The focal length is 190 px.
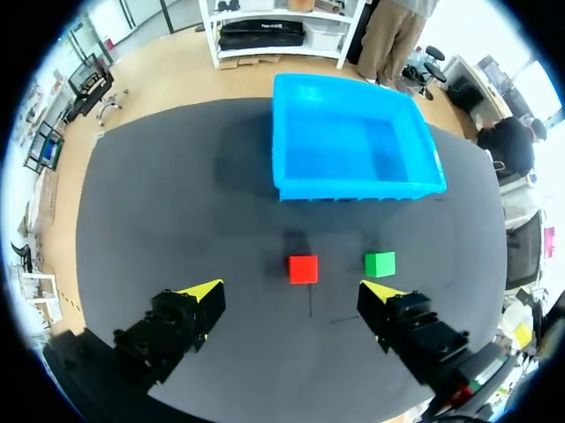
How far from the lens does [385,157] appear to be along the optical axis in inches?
10.15

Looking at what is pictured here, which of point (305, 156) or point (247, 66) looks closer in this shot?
point (305, 156)

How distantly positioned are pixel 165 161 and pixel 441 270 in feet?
1.61

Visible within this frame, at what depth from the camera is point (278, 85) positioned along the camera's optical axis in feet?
0.61

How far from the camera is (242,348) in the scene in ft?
0.63

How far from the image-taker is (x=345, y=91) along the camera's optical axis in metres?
0.22

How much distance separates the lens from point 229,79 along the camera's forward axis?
112.5 cm

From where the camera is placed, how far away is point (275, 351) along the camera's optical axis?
0.20 metres

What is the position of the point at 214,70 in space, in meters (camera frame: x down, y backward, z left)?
(-1.253, -1.141, 0.657)

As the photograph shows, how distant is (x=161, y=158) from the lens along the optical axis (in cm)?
23.1

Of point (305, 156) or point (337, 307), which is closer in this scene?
point (337, 307)

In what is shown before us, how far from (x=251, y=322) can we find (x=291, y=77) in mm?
317

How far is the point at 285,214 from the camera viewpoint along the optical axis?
0.760 feet

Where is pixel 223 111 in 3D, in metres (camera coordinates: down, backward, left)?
(-0.172, -0.258, 0.111)

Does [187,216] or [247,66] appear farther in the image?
[247,66]

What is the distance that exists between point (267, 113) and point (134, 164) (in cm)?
24.2

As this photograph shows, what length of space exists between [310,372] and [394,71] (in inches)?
74.47

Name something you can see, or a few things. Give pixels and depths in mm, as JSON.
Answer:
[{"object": "smooth-walled rectangular blue plastic box", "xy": [354, 187], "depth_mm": 176}, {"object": "green cube", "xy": [379, 262], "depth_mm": 199}]
